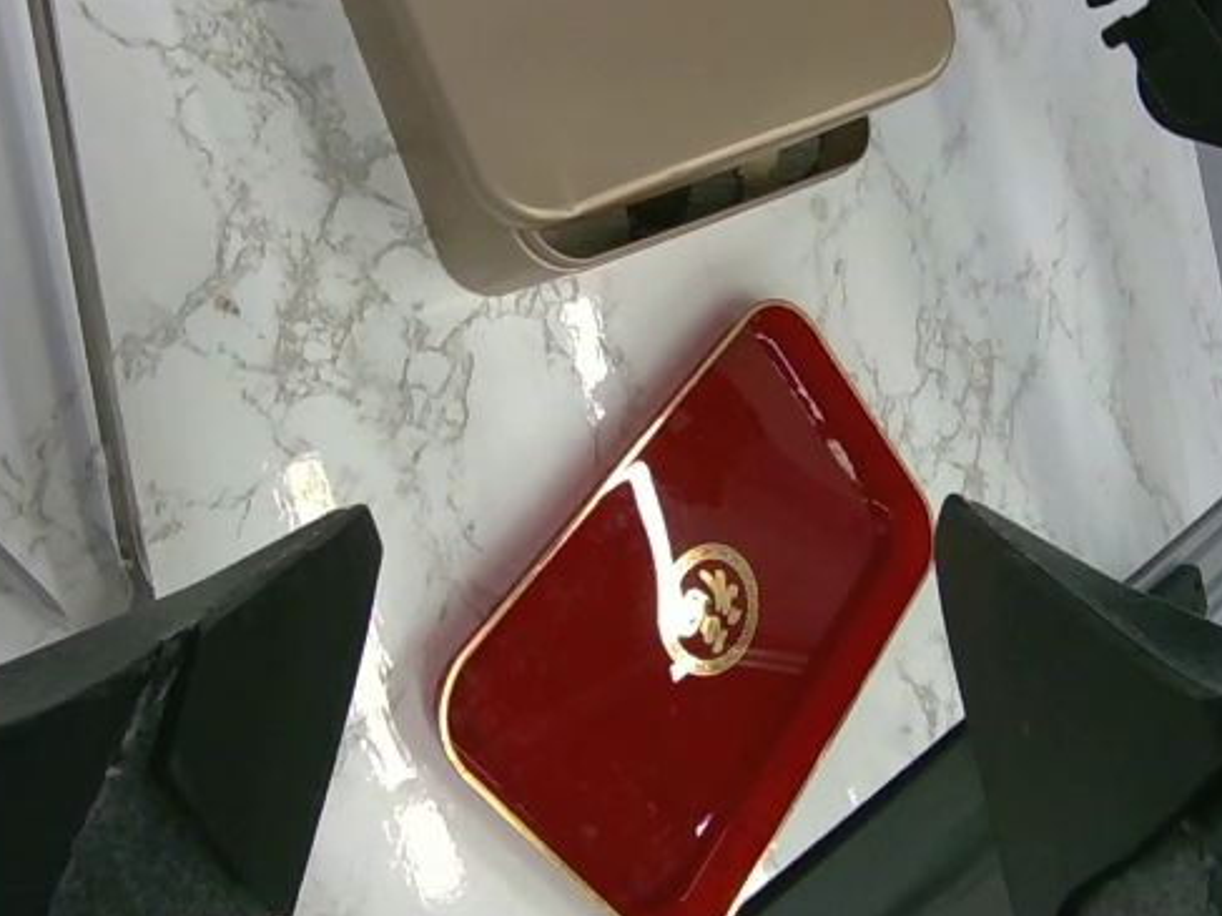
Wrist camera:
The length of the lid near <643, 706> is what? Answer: 235 mm
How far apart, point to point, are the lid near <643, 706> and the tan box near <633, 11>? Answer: 259 mm
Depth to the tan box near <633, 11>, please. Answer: 307 mm
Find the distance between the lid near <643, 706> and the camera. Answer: 395 mm
